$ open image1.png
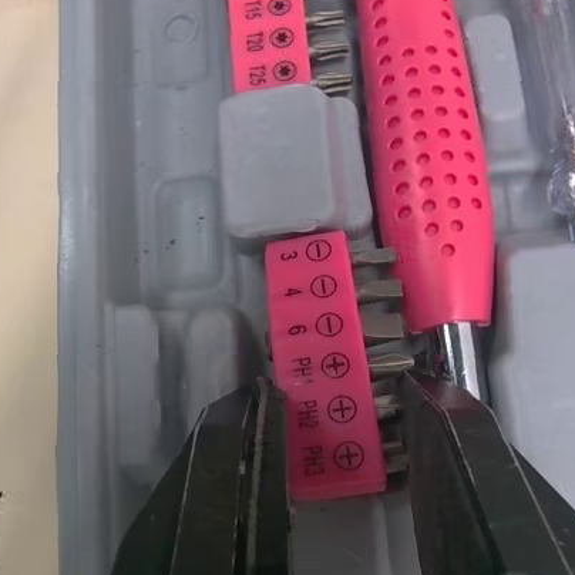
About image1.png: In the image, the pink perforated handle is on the right.
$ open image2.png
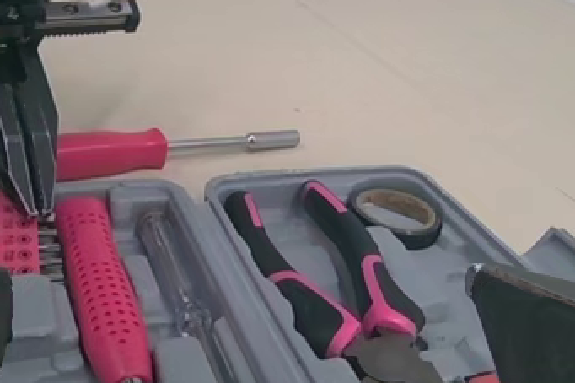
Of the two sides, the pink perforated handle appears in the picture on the left.
